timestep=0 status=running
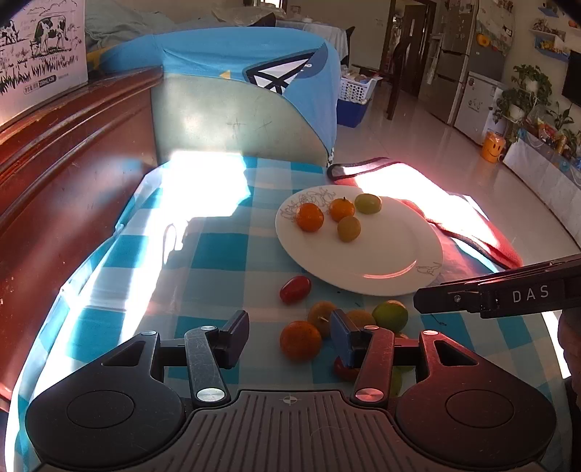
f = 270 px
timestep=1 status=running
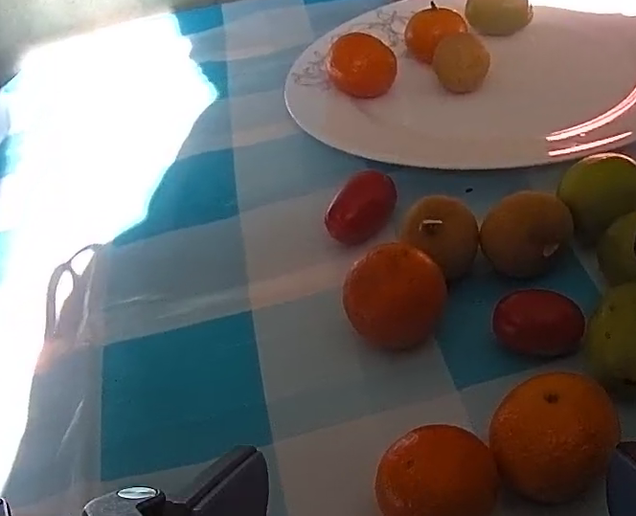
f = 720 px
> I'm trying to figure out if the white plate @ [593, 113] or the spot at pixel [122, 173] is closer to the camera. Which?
the white plate @ [593, 113]
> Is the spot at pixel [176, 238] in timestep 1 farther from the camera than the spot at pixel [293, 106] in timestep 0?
no
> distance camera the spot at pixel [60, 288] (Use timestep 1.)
11.1 inches
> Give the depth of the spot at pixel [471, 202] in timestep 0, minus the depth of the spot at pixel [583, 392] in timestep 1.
11.1 inches
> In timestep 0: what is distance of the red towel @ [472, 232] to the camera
12.9 inches
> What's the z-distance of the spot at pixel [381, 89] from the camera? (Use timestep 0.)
110.9 inches
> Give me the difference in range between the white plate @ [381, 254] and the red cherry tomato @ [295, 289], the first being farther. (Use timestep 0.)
2.3 inches
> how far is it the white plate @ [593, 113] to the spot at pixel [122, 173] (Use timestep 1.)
8.7 inches
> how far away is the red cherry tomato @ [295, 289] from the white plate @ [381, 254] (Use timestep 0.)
4.6 inches
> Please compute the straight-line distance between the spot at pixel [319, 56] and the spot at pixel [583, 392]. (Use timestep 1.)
9.8 inches
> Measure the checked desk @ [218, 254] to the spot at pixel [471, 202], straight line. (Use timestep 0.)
18.7 inches
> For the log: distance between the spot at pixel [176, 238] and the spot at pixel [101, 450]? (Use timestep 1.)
3.9 inches
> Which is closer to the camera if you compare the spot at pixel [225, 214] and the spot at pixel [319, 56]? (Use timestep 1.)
the spot at pixel [225, 214]
